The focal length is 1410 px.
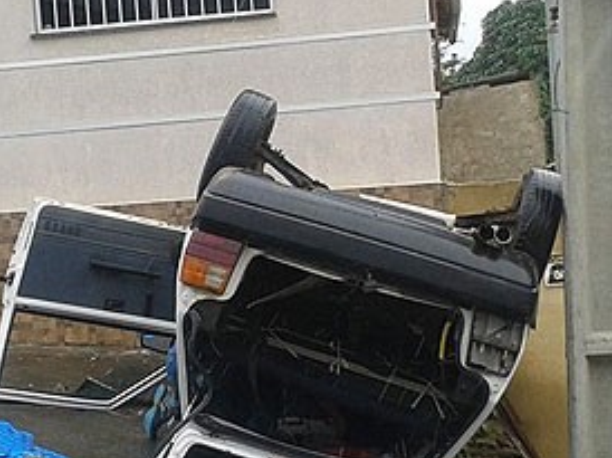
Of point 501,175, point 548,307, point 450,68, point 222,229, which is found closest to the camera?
point 222,229

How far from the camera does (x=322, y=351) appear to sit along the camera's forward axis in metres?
6.20

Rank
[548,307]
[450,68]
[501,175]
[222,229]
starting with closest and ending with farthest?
[222,229]
[548,307]
[501,175]
[450,68]

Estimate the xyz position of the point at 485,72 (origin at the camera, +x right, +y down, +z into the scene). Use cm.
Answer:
(402, -350, 3148)

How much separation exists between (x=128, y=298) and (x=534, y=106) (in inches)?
230

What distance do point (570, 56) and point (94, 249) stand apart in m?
3.03

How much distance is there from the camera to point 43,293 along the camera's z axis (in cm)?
778

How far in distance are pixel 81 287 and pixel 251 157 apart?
1.72 metres

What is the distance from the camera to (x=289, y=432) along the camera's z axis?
20.7 ft

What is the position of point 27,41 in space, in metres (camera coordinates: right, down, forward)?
(-2.05, -1.38, 10.69)

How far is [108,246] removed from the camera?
785 centimetres

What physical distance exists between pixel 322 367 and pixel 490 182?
18.6ft

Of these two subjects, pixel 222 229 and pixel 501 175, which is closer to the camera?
pixel 222 229

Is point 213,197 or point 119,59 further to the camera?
point 119,59

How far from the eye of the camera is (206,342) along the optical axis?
610 centimetres

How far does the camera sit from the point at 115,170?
10572mm

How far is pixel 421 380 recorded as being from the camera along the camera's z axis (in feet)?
20.2

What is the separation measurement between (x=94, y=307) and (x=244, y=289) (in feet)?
6.38

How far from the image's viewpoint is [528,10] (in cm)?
3084

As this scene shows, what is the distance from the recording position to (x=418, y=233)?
5.66 m

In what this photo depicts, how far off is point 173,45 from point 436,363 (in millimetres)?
5042

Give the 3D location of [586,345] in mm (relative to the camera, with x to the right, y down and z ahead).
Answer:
(1201, 497, 5958)

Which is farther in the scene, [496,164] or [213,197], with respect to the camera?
[496,164]
